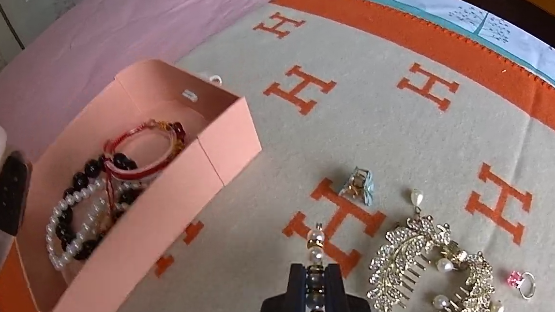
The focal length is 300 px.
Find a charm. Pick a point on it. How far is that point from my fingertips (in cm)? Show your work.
Where the fingertips would meet: at (316, 276), depth ≈ 12.9 cm
Charm: at (359, 186), depth ≈ 16.9 cm
Ahead = object depth − fingertip depth = 16.9 − 12.9 = 4.0 cm
Right of the fingertips ≈ 2.5 cm
Down from the fingertips ≈ -4.2 cm
Total distance = √(ahead² + right² + down²) = √(4.0² + 2.5² + (-4.2)²) = 6.3 cm
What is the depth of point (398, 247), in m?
0.147
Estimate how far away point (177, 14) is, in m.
0.592
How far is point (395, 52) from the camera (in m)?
0.247
